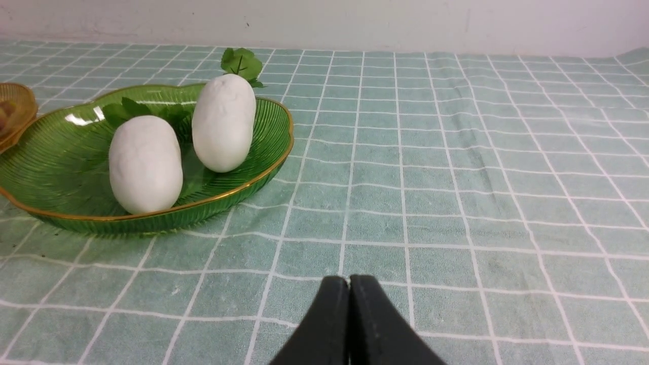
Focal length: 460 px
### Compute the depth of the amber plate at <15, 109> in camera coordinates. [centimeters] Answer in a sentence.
It's about 48.4 cm away.

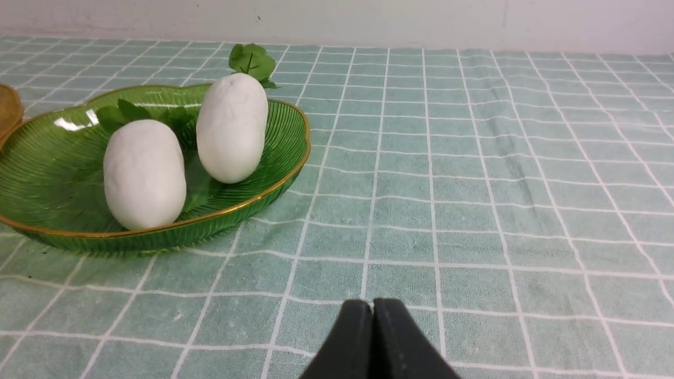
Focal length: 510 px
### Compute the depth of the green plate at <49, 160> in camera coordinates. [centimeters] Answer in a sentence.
It's about 44.8 cm away.

